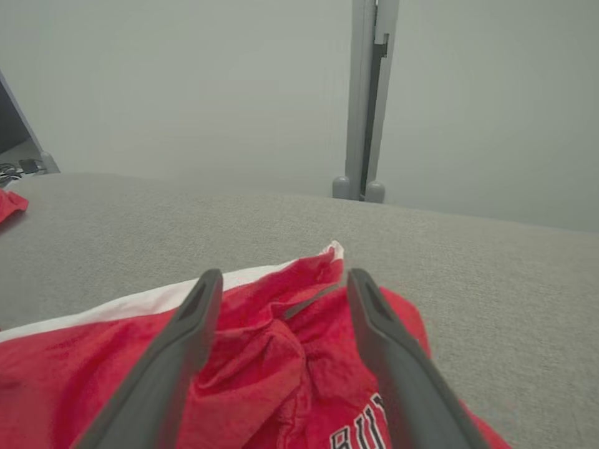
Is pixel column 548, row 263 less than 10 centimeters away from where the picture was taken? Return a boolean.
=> false
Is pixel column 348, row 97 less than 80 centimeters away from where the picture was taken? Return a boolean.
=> true
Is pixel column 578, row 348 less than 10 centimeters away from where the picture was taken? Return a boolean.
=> false
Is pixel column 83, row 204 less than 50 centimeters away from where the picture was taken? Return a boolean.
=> true
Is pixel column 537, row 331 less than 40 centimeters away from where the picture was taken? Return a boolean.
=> true
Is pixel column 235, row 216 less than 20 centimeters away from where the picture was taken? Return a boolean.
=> false
